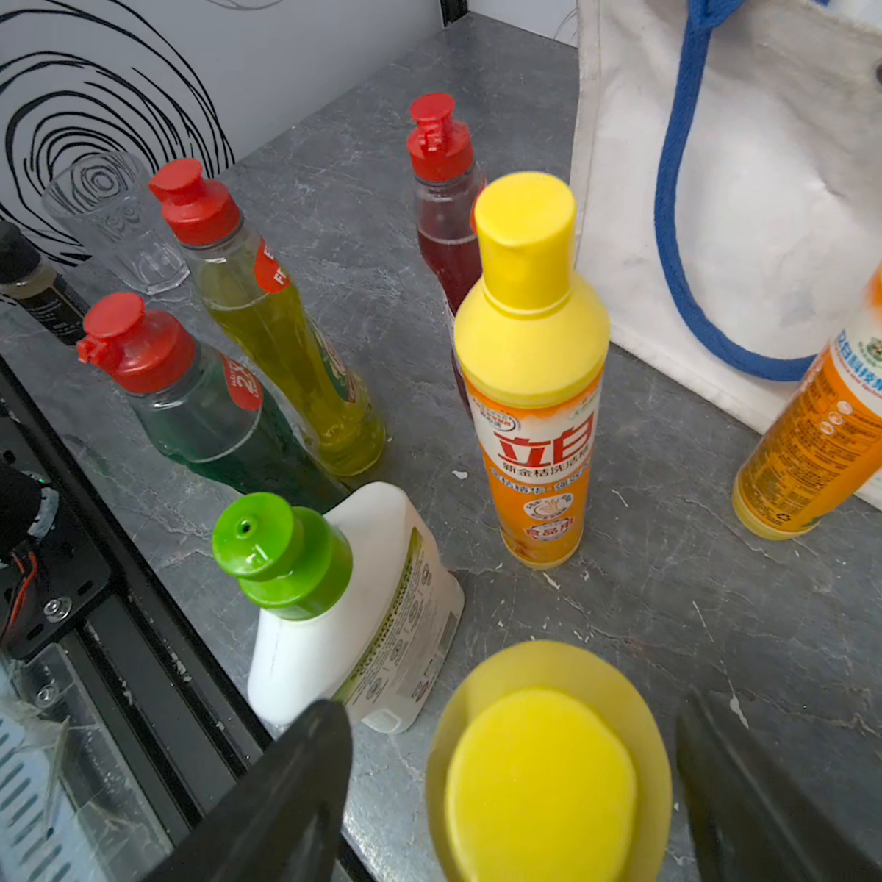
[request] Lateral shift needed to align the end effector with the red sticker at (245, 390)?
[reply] 12 cm left.
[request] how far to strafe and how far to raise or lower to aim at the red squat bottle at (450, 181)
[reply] 3 cm left, 9 cm up.
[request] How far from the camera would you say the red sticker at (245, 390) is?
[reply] Roughly 21 cm.
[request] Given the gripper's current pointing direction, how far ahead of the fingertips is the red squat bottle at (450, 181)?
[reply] Roughly 20 cm.
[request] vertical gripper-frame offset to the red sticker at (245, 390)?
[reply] 1 cm up.
